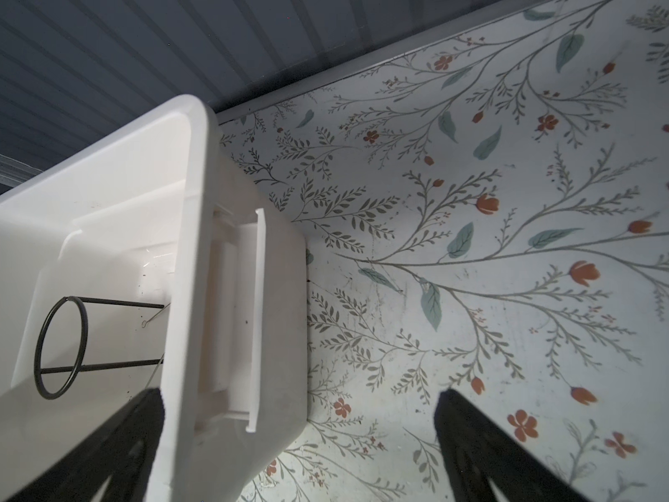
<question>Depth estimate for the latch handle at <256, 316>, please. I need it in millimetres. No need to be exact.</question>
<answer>139 millimetres</answer>
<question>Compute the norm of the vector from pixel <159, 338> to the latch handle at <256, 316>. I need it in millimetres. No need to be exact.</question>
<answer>298 millimetres</answer>
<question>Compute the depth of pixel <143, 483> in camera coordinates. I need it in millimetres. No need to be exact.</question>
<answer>76 millimetres</answer>
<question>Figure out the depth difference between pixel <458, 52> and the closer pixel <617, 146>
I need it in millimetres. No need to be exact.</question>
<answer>62 millimetres</answer>
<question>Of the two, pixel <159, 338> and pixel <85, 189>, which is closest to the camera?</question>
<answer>pixel <85, 189></answer>
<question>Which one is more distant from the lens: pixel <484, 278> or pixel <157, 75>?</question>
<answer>pixel <157, 75></answer>
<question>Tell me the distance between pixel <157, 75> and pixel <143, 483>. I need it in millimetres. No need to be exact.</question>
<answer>468 millimetres</answer>
